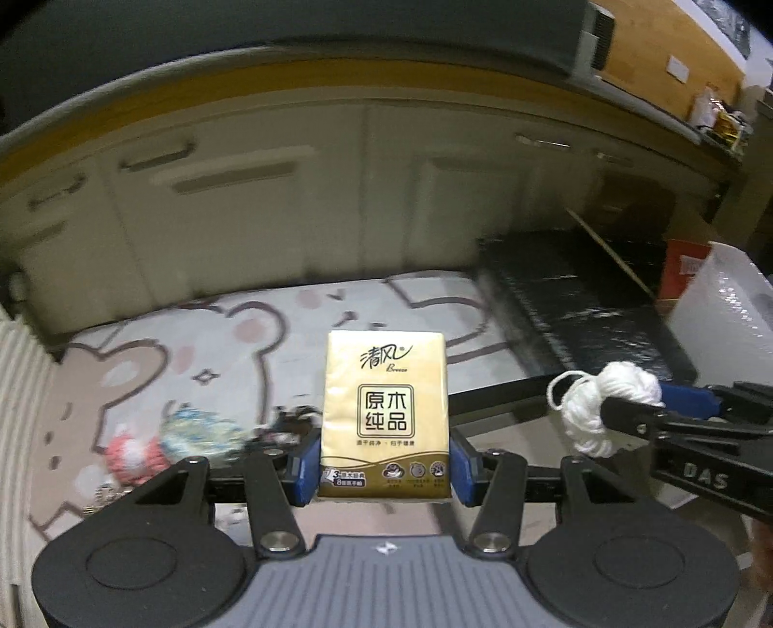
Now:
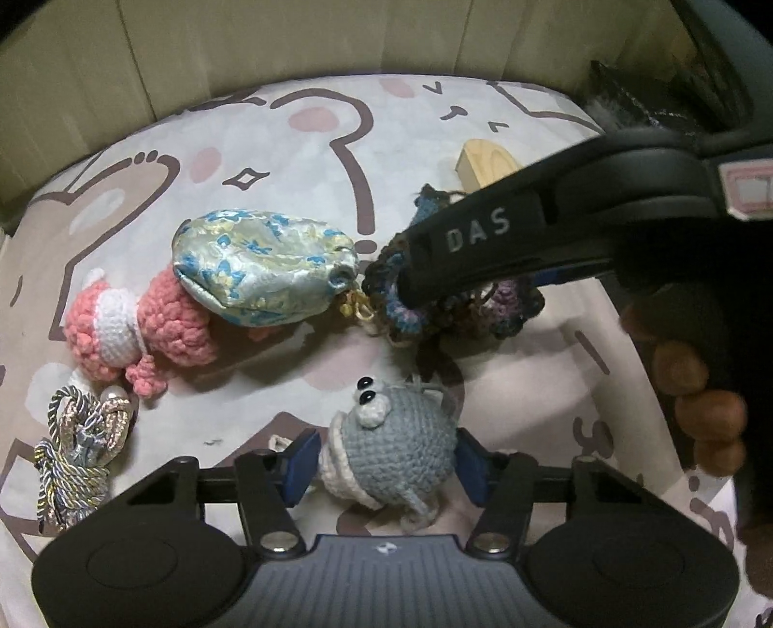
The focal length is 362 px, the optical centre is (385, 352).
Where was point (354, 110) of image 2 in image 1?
[274, 323]
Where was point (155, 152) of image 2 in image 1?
[156, 340]
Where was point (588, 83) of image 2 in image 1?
[477, 257]
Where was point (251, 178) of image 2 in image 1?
[209, 377]
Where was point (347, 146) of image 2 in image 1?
[264, 356]
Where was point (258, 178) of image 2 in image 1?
[213, 377]
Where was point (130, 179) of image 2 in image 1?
[141, 358]
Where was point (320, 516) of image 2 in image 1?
hidden
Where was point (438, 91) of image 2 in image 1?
[340, 297]
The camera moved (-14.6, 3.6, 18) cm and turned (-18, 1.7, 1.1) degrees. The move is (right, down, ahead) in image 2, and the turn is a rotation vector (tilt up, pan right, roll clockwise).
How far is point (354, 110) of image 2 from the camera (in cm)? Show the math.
Match in image 1: (274, 323)
Lens distortion: too large to triangulate
Depth by eye ≈ 28.4 cm
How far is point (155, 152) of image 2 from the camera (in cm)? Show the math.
Match in image 1: (156, 340)
Lens distortion: too large to triangulate
Depth by eye ≈ 25.2 cm
